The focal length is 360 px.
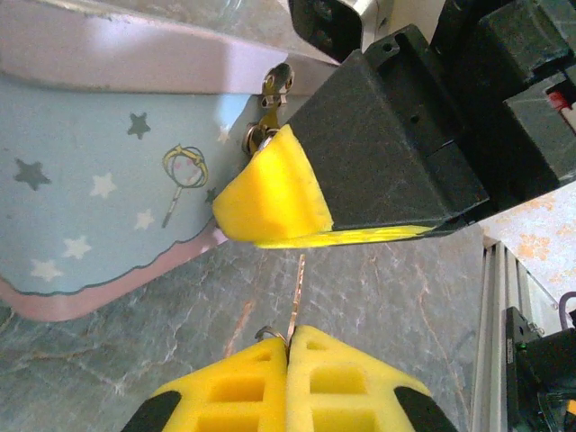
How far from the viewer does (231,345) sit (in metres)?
0.194

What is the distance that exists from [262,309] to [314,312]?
0.045 metres

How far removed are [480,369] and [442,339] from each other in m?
0.056

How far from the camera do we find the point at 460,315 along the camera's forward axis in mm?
382

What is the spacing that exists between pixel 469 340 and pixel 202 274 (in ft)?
0.981

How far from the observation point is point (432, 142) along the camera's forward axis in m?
0.105

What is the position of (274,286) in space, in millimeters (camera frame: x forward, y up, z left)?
(239, -47, 6)

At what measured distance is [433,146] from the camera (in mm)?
105

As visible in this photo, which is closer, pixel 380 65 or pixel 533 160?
pixel 533 160

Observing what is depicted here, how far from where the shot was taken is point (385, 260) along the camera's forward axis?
35.2cm

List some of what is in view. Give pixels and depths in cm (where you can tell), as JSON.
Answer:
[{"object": "small metal clasp", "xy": [273, 90], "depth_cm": 12.4}, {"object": "key", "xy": [298, 288]}]

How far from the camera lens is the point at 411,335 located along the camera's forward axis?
0.305m

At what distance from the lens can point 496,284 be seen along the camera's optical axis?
51.3 cm

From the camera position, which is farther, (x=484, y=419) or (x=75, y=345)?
(x=484, y=419)

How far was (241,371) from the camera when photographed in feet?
0.236

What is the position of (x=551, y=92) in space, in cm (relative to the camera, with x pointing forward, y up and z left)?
(8.2, 2.9, -6.3)

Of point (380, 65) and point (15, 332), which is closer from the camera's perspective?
point (380, 65)
